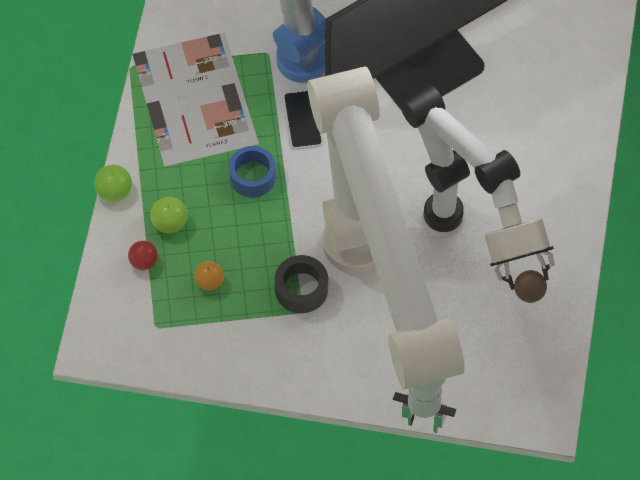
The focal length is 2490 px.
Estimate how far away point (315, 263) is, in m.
5.187
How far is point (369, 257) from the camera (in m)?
5.210
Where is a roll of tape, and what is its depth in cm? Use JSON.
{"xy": [247, 157], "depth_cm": 533.8}
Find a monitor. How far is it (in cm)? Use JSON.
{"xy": [406, 43], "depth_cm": 532.4}
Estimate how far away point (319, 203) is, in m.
5.311
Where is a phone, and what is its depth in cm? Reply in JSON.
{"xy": [301, 121], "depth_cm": 539.8}
